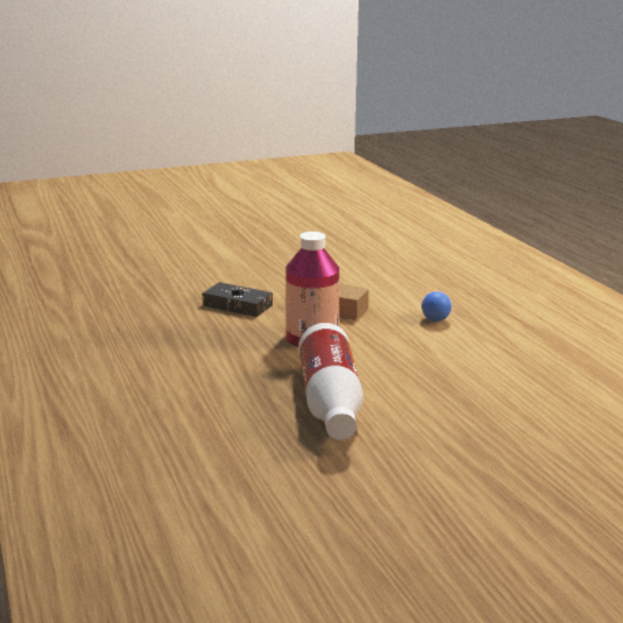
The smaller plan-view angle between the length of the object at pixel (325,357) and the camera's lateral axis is 85°.
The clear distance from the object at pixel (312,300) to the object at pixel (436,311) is 12 cm.
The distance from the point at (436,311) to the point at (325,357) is 26 cm.
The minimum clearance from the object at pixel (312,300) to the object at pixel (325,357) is 5 cm.
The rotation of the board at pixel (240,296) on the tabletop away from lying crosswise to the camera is 26°.
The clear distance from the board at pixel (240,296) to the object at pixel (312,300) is 6 cm.
